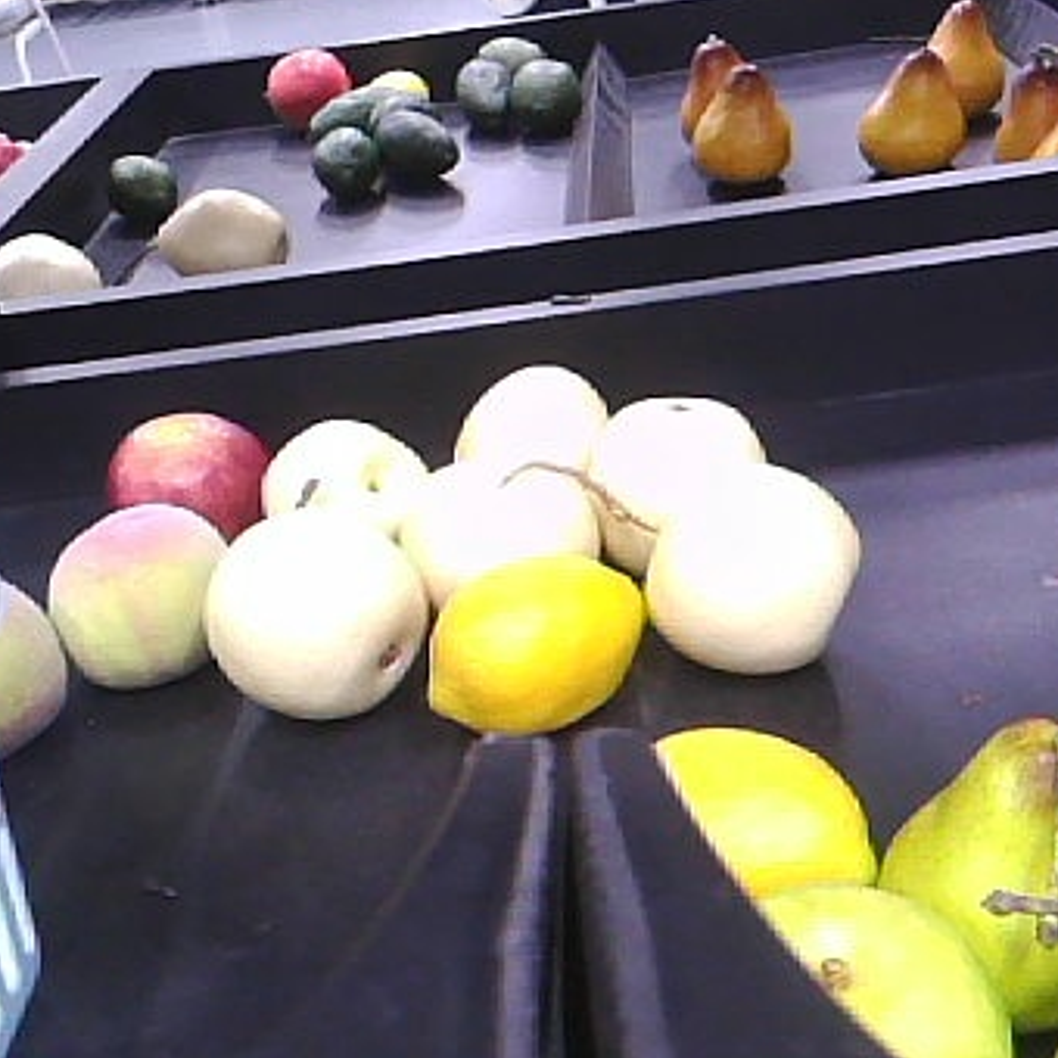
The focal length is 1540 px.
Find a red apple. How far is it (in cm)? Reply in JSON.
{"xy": [312, 76], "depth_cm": 147.2}
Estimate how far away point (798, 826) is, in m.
0.444
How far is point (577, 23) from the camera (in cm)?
152.6
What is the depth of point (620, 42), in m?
1.533
